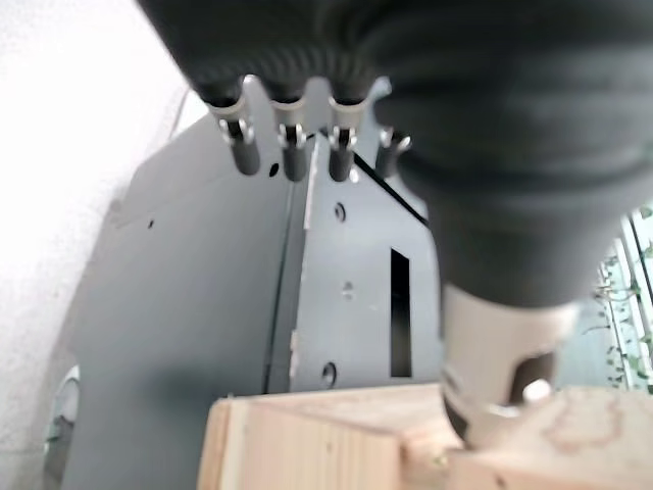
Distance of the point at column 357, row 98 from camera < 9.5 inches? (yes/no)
Yes
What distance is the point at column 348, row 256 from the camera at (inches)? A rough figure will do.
8 inches
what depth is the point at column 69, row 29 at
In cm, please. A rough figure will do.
51 centimeters
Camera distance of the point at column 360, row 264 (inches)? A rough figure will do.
8 inches
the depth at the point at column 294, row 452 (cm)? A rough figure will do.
9 centimeters
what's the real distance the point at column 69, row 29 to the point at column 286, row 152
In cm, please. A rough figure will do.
61 centimeters
